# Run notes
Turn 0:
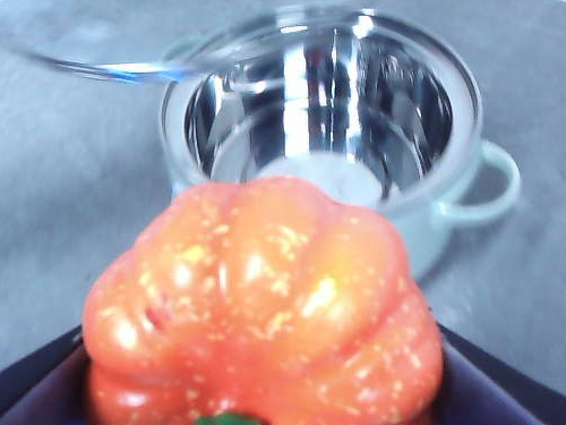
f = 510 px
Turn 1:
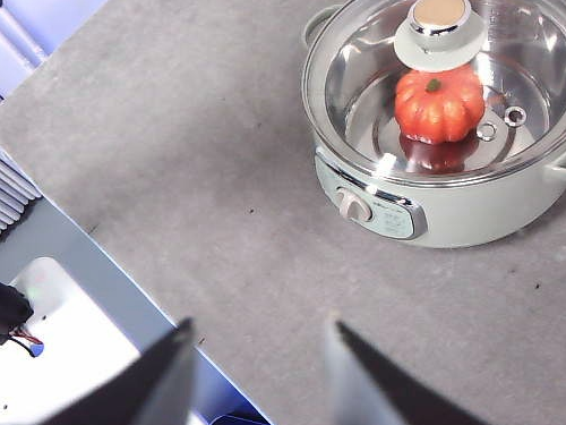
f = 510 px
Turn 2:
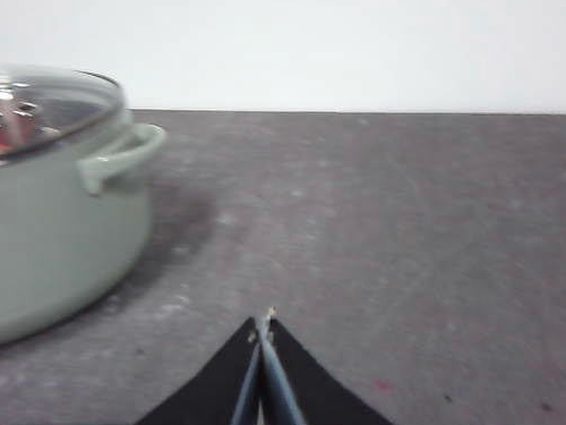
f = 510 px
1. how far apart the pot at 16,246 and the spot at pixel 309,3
About 54.3 cm
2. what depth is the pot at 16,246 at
About 30.1 cm
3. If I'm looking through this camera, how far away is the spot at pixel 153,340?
About 34.5 cm
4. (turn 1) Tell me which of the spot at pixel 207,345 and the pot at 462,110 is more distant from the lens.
The spot at pixel 207,345
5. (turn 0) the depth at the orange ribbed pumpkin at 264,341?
About 8.3 cm
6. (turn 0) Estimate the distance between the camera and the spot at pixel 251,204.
About 9.6 cm
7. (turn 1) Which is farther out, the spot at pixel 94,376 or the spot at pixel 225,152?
The spot at pixel 225,152
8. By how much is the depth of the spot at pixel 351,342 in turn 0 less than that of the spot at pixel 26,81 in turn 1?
71.9 cm
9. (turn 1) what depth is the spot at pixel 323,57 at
About 50.0 cm
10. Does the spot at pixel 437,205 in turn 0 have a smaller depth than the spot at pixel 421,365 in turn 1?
Yes
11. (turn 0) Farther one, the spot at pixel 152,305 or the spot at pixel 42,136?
The spot at pixel 42,136
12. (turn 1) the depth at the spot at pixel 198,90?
About 70.3 cm
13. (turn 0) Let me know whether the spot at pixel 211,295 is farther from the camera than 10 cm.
No
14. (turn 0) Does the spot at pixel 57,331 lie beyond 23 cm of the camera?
Yes
